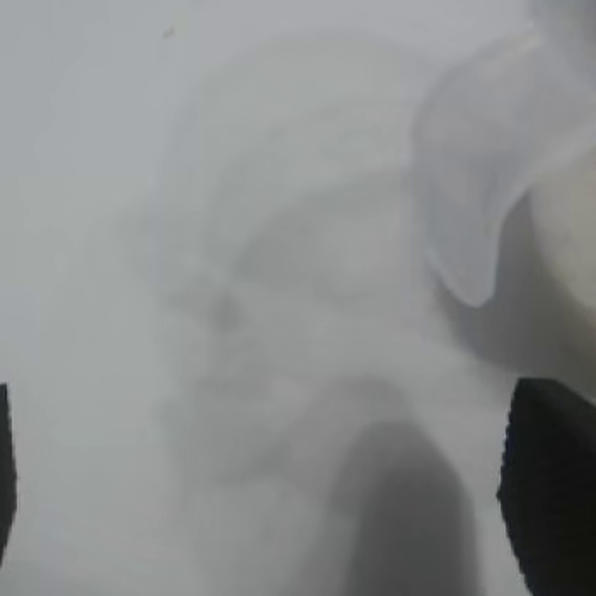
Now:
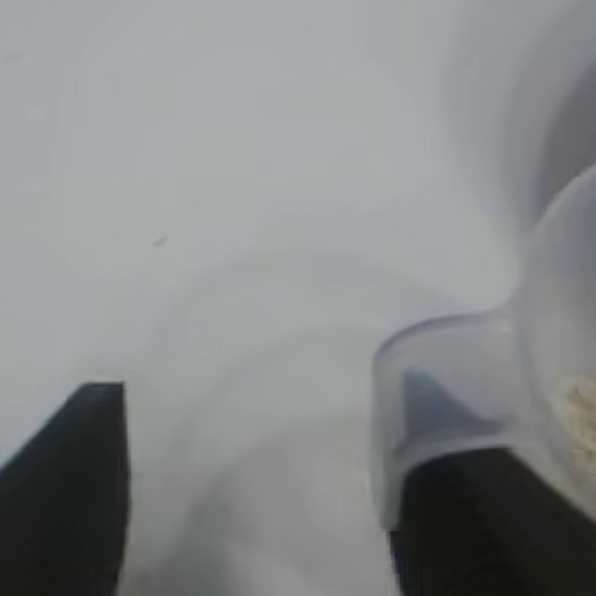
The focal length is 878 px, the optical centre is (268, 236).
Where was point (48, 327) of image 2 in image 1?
[75, 116]
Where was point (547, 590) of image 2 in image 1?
on the gripper
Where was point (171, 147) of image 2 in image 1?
out of view
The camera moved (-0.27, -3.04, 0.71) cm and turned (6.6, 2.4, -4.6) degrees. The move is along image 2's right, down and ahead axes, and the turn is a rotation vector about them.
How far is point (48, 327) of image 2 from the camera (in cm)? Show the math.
Match in image 1: (75, 116)
Lens distortion: small
Without the rotation = (75, 116) rotated by (-6.6, -2.4, 4.6) degrees = (44, 201)
Shift in y = 201 - 327 = -126 px
Pixels from centre = 201 - 236 = -35 px
Depth = (focal length · move down - pixels from centre · move ahead) / shift = (878 · (-3.04) - (-35) · 0.71) / (-126) = (-2669.12 - (-24.85)) / (-126) = -2644.27 / (-126) = 21.0 cm
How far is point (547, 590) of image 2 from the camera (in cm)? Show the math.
Match in image 1: it moves with the camera, so can't triangulate
Estimated depth ≈ 7.1 cm
